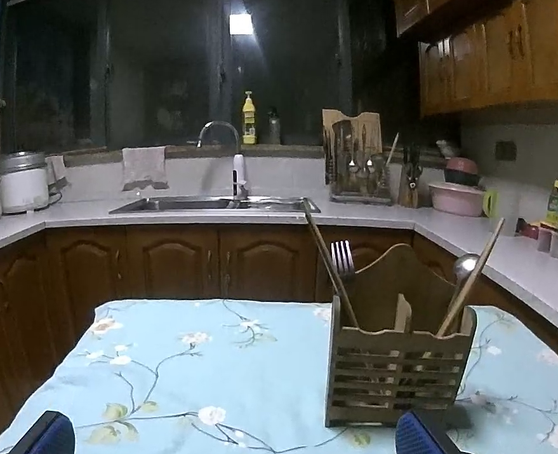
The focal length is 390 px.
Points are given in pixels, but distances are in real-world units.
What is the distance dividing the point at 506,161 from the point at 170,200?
1.59 m

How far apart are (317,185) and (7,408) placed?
1650 millimetres

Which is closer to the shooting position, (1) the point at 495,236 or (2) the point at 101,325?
(1) the point at 495,236

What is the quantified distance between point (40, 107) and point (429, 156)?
85.66 inches

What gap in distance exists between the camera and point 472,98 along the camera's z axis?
1.41m

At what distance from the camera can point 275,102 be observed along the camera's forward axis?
200.5 cm

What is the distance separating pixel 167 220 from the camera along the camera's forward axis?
1372 mm

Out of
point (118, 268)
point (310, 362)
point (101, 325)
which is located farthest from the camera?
point (118, 268)

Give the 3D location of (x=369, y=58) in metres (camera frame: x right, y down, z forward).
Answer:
(0.506, -0.938, 1.985)

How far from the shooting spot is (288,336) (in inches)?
22.91

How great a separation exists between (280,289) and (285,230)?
0.22 metres

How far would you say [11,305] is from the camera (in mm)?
1121

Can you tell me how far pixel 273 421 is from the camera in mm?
380

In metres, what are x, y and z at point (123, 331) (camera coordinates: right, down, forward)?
(-0.246, 0.161, 0.570)

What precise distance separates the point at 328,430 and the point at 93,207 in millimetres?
1579

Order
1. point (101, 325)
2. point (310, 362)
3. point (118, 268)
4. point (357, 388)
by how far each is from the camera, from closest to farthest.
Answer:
point (357, 388) < point (310, 362) < point (101, 325) < point (118, 268)

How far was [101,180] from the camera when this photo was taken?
6.210 feet

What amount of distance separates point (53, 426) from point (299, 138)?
6.574 ft

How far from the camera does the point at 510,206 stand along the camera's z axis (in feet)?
4.13

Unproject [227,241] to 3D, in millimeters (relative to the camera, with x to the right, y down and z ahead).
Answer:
(-184, 50, 1404)

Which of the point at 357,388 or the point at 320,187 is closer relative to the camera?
the point at 357,388

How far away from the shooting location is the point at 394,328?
41.2 cm

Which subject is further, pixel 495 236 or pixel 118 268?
pixel 118 268
